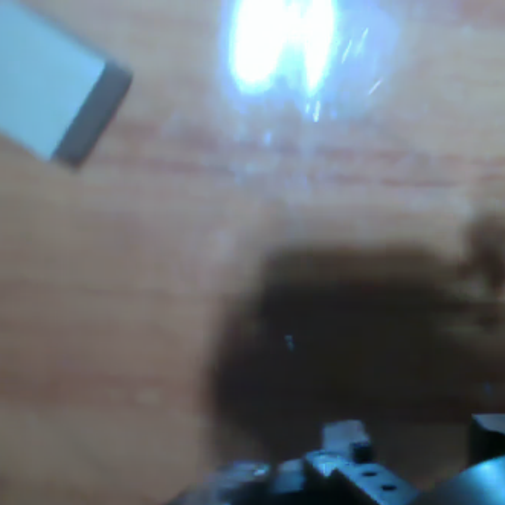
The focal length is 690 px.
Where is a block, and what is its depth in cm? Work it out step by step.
Pixel: (35, 84)
Edge pixels: (7, 135), (68, 35)
Apparent size = √((68 − 7)² + (135 − 35)²) = 117 px
Physical size ≈ 5.8 cm
Depth = focal length × physical size / apparent size = 690 × 5.8 / 117 = 34.2 cm
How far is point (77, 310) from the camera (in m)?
0.424
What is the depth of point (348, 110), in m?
0.402
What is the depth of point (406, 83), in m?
0.399
